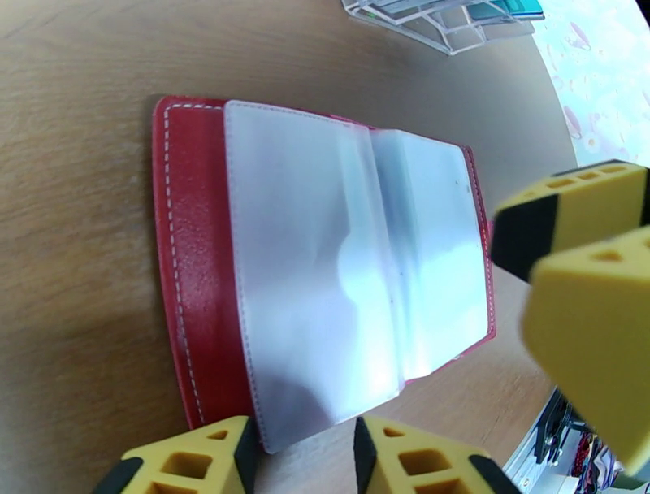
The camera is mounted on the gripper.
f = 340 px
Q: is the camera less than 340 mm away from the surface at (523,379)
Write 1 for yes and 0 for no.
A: 1
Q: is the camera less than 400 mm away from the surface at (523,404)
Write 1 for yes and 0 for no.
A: 1
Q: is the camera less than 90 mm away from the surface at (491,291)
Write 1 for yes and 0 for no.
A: 0
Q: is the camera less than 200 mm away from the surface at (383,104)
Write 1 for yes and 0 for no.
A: 1
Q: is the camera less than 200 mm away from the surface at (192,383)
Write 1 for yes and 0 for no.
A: 1
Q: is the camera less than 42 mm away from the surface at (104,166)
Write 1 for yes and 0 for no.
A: 0
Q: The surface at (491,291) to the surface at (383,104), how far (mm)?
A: ~112 mm
